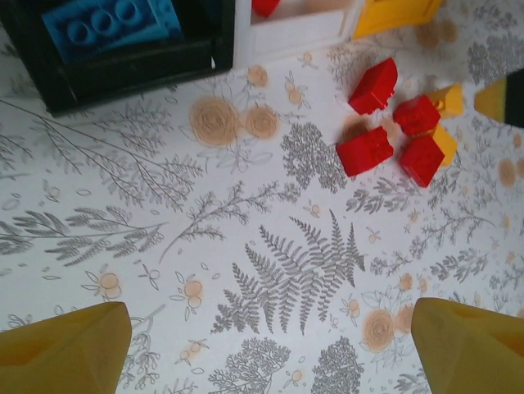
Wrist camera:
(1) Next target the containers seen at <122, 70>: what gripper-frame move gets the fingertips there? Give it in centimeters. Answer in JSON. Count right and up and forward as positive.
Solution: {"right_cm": -8.6, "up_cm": 5.8, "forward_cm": 13.2}
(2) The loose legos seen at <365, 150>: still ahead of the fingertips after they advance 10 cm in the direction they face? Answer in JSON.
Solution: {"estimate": true}
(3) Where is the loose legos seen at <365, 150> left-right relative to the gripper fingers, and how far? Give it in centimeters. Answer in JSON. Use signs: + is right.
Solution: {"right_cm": 9.0}
